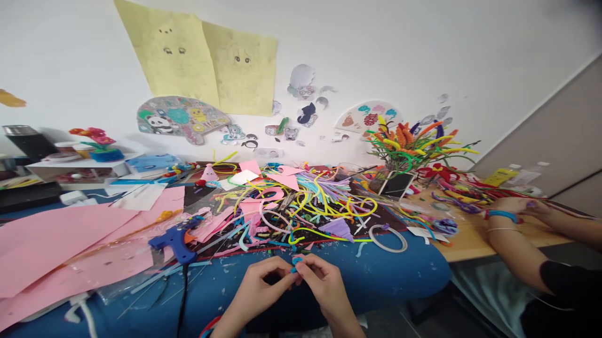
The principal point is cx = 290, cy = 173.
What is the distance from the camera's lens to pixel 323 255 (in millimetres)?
329

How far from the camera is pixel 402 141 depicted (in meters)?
0.499

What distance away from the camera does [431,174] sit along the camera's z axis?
666 millimetres

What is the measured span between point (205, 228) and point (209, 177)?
25.6 cm

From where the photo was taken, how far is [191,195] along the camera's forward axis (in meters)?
0.472

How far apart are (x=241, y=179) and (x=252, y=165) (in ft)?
0.335

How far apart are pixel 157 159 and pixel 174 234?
0.439m

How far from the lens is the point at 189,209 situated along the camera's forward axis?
1.389 ft

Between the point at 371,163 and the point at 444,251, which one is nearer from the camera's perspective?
the point at 444,251

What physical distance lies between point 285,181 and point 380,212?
34.4 cm

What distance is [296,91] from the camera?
555mm

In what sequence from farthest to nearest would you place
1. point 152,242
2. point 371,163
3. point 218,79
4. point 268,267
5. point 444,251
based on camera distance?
point 371,163, point 218,79, point 444,251, point 152,242, point 268,267

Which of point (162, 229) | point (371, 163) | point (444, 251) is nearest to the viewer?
point (162, 229)

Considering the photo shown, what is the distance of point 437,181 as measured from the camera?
780 millimetres

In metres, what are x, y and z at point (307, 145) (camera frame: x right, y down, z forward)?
(0.084, -0.177, 0.719)

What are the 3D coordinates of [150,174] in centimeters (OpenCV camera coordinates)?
(-51.0, 0.7, 54.4)

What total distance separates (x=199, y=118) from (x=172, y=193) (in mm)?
374

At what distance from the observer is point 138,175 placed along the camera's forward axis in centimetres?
54.3

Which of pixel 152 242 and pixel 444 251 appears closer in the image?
pixel 152 242

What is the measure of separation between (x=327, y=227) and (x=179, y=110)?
71.6 centimetres

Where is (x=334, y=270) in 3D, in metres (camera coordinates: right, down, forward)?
(0.075, 0.222, 0.253)

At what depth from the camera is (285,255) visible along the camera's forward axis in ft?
1.058
